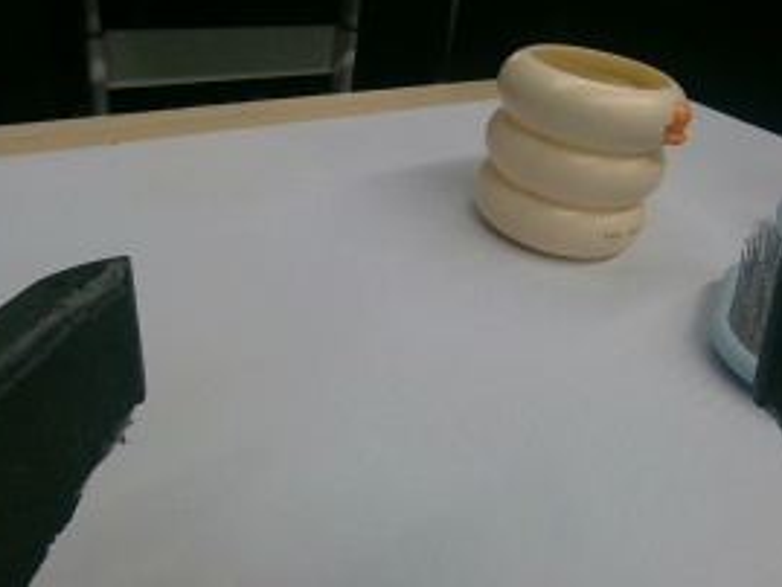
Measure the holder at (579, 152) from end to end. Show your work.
Real span: about 9.8 cm
Opposite edges: (485, 132), (663, 174)
Apparent span = sqrt((663 - 485)^2 + (174 - 132)^2) = 183 px
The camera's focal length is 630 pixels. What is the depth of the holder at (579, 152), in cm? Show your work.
Depth = focal length * real span / apparent span = 630 * 9.8 / 183 = 33.7 cm
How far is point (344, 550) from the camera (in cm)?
19.0
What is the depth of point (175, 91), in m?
1.83
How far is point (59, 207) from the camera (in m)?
0.33
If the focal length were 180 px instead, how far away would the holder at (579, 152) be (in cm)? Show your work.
Depth = focal length * real span / apparent span = 180 * 9.8 / 183 = 9.6 cm
